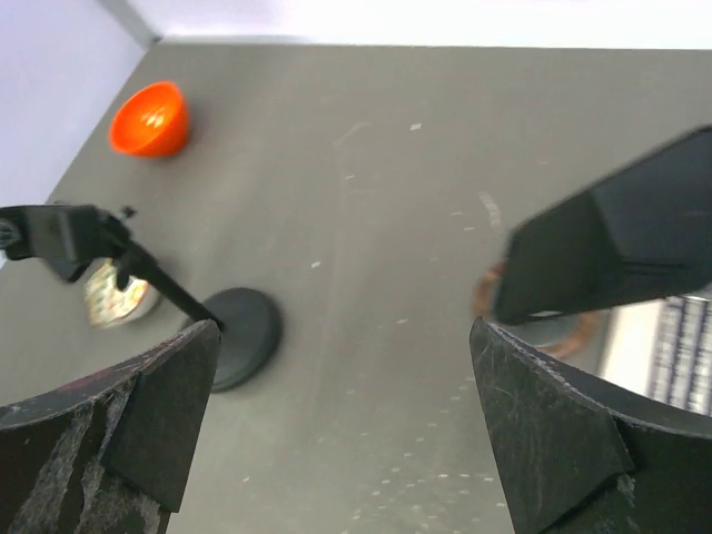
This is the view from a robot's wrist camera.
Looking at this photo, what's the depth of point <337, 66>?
~22.1 inches
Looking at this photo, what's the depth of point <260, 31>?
~26.4 inches
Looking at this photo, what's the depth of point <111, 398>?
~3.3 inches
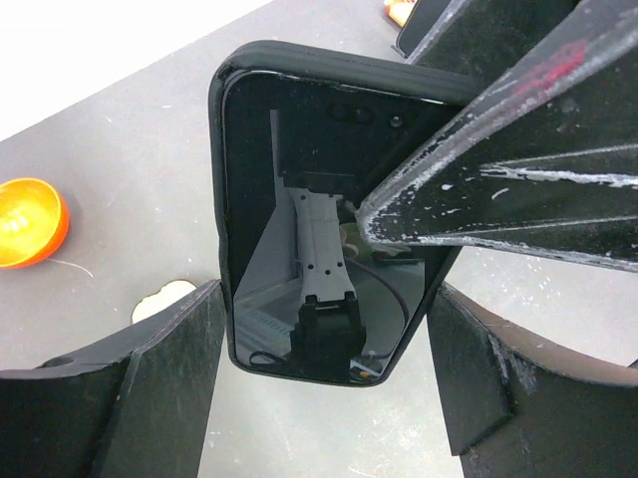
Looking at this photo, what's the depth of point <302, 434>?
~16.1 inches
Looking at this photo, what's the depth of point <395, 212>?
~3.8 inches
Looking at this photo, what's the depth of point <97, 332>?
~18.2 inches
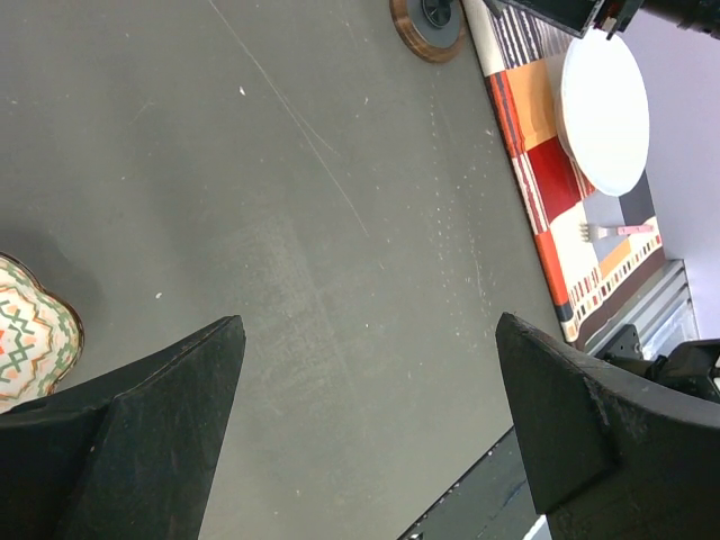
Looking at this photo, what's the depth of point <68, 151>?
~10.3 inches
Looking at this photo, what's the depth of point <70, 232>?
~10.3 inches
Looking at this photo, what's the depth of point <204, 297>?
~12.0 inches
